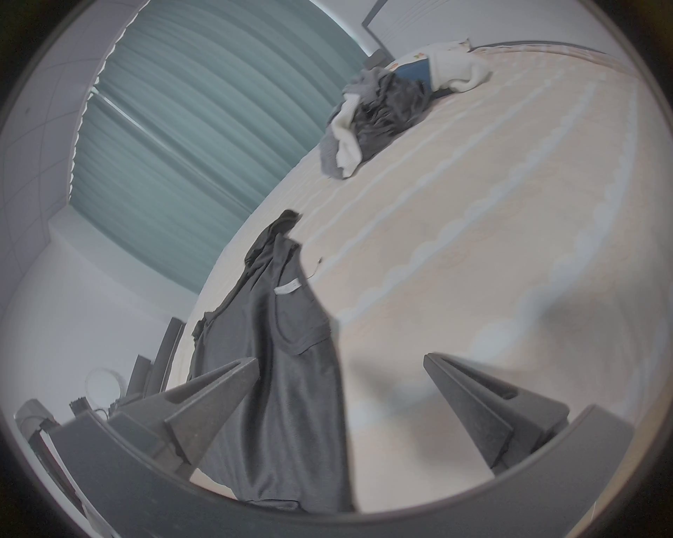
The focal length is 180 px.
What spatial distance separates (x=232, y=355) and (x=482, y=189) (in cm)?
38.3

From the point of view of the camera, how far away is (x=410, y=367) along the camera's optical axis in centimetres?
9.5

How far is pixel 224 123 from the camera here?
1.082m

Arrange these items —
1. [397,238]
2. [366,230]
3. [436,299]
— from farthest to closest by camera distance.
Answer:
[366,230]
[397,238]
[436,299]

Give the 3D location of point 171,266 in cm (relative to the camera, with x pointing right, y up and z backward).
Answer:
(-216.3, 3.7, -189.2)

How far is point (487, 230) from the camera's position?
101 millimetres

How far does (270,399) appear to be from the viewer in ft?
0.500

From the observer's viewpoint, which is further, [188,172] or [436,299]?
[188,172]

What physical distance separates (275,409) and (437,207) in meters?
0.237

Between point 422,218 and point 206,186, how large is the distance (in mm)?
1931

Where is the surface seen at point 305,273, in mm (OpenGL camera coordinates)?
(-40, -6, -236)

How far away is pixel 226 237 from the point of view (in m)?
1.790

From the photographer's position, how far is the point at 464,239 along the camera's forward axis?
4.40 inches

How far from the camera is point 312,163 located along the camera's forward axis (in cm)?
69.0

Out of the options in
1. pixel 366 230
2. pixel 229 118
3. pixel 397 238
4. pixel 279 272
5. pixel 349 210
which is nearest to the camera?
pixel 397 238

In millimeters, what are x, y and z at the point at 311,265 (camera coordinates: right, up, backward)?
(-31, 4, -234)

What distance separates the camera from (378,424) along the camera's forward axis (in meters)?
0.087

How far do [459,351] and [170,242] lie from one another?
2.600 metres

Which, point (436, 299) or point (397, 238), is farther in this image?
point (397, 238)

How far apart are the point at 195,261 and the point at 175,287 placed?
0.628m

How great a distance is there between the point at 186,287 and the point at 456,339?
3.067 m

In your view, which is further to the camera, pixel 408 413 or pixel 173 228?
pixel 173 228

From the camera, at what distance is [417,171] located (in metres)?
0.188
